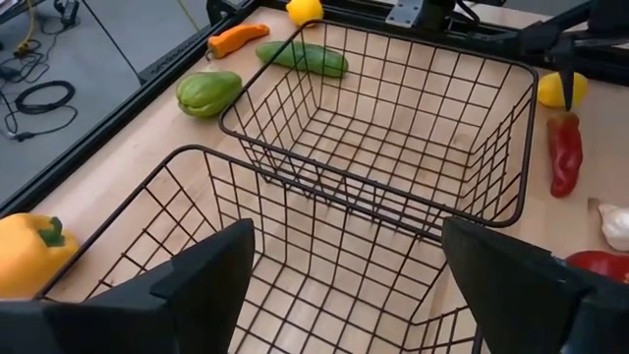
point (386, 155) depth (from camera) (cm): 43.6
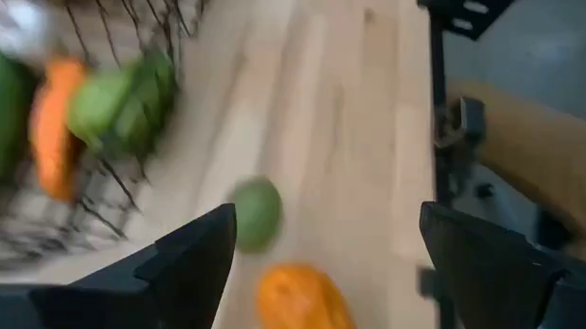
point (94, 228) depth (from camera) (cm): 25.1
